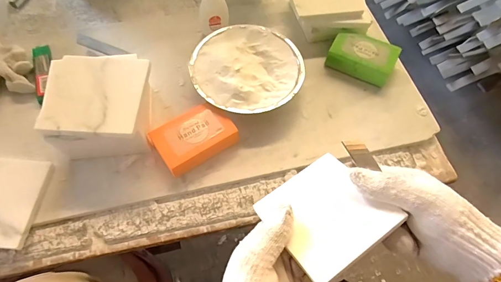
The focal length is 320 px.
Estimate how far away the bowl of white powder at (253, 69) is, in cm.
44.9
